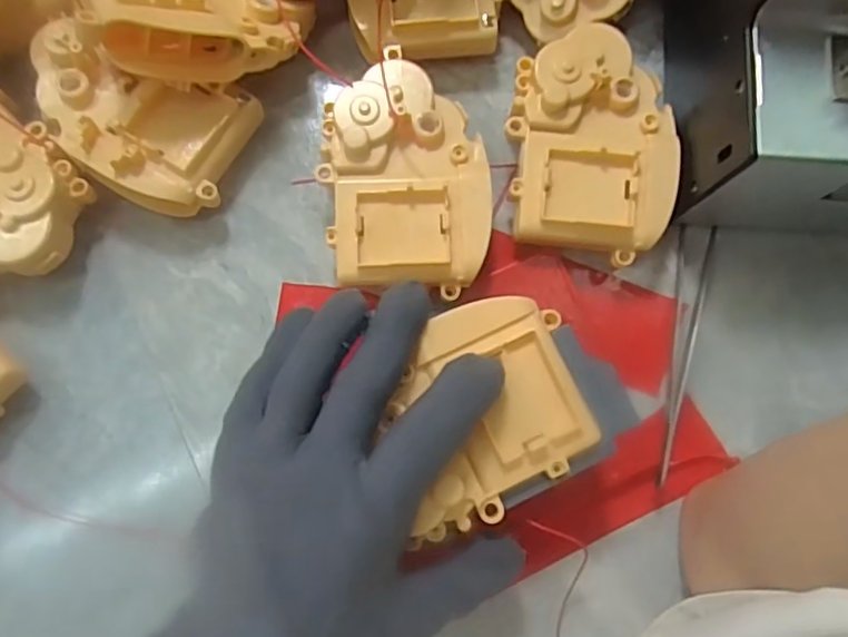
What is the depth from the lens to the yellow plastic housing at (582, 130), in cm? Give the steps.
Opposite edges: (613, 26), (615, 267)
Physical span across the line of sight: about 11.0 cm
Span in pixels = sqrt((615 - 613)^2 + (267 - 26)^2) = 241 px
Focal length: about 630 px
Distance from the camera = focal length * physical span / span in pixels = 630 * 11.0 / 241 = 28.8 cm
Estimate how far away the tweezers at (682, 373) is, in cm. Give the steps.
Opposite edges: (711, 226), (658, 486)
Physical span across the line of sight: about 12.2 cm
Span in pixels = sqrt((711 - 658)^2 + (486 - 226)^2) = 265 px
Distance from the camera = focal length * physical span / span in pixels = 630 * 12.2 / 265 = 29.0 cm
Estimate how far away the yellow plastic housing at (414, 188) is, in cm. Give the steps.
Opposite edges: (393, 45), (393, 284)
Physical span across the line of sight: about 10.8 cm
Span in pixels = 284 - 45 = 239 px
Distance from the camera = focal length * physical span / span in pixels = 630 * 10.8 / 239 = 28.5 cm
